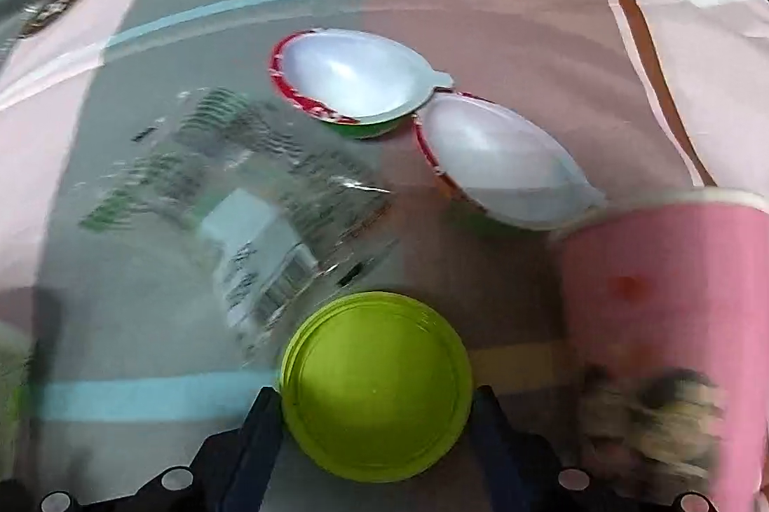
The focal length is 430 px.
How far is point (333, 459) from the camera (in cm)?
11.7
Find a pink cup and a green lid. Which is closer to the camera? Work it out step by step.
Pink cup: pixel (672, 345), depth: about 7.6 cm
Green lid: pixel (374, 386), depth: about 12.3 cm
Compare the depths: 7.6 < 12.3
Answer: pink cup
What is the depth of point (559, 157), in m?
0.136
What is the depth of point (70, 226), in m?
0.155
